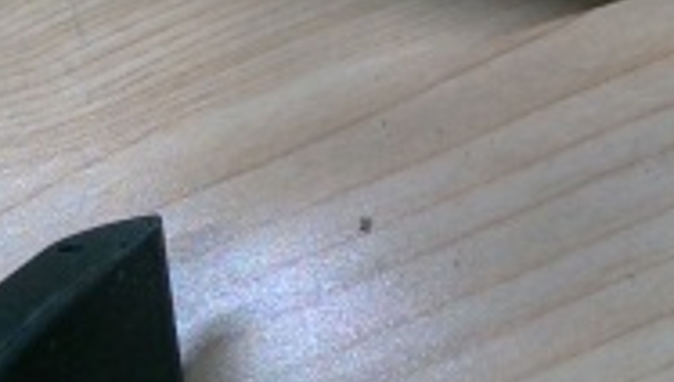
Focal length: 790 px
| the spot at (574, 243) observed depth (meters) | 0.138 |
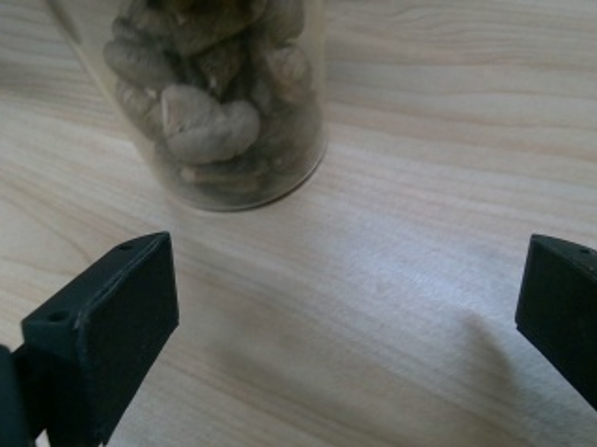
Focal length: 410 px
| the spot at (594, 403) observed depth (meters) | 0.067 |
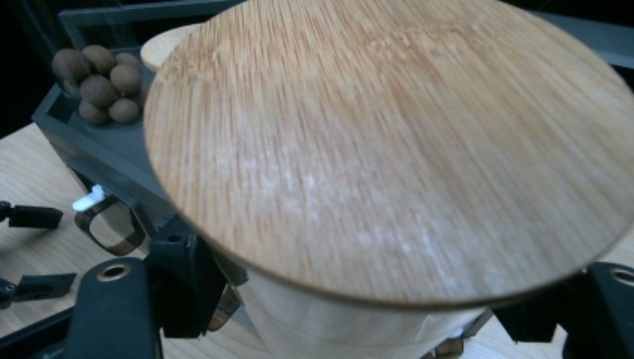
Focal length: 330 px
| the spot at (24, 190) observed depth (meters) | 0.390 |
